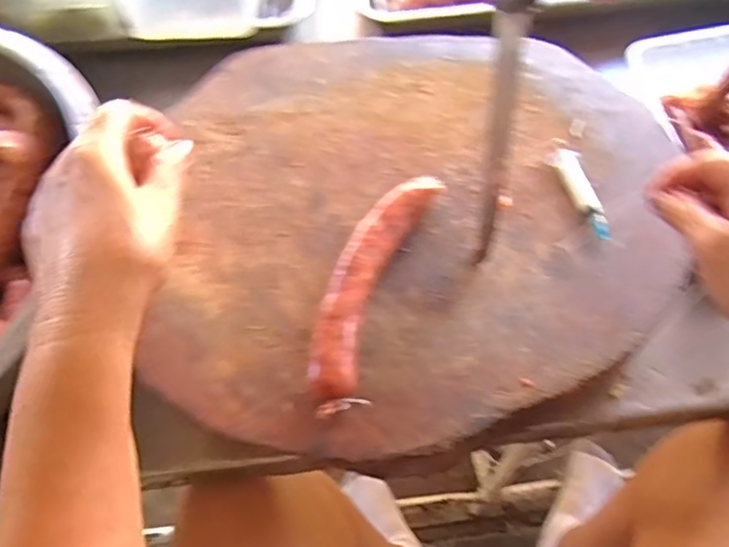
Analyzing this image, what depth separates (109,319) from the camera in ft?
0.90

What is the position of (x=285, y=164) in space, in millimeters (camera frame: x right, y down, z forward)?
(-66, -91, 486)

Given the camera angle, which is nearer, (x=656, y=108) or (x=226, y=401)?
(x=226, y=401)

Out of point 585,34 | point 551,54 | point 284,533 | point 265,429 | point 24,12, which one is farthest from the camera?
point 585,34

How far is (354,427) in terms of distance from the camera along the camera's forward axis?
1.210 feet

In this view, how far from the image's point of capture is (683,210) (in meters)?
0.33

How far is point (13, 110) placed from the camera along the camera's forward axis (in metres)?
0.55

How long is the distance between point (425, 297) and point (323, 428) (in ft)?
0.38

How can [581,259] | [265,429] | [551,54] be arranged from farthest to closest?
[551,54] > [581,259] > [265,429]

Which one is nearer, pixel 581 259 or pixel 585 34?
pixel 581 259

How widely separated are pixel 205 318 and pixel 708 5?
67.0 cm

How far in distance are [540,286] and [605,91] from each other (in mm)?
217

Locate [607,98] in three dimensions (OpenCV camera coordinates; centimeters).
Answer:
(21.6, -15.6, 49.7)

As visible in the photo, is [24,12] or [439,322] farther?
[24,12]

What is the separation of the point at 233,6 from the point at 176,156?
336mm

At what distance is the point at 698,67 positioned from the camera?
55.1 cm

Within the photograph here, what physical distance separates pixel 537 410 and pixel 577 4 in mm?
495

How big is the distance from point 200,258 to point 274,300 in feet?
0.23

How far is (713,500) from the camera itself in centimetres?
45.4

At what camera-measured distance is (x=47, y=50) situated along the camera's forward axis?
525mm

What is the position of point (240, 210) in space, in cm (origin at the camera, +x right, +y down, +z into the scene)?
(-9.8, -5.0, 46.4)

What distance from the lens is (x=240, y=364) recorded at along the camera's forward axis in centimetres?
39.4

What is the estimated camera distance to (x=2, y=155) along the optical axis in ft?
1.66
